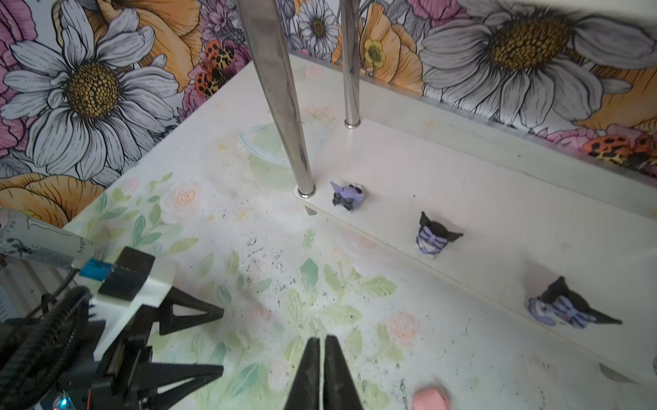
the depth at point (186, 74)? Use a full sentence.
The z-distance from the camera to point (186, 74) is 596mm.
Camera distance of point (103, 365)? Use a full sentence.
Looking through the camera, point (103, 365) is about 189mm away.
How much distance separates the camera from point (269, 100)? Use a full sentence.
The z-distance from the camera to point (269, 100) is 237mm.
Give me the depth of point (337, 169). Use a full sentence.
From the viewpoint of this photo, point (337, 169) is 401mm away.
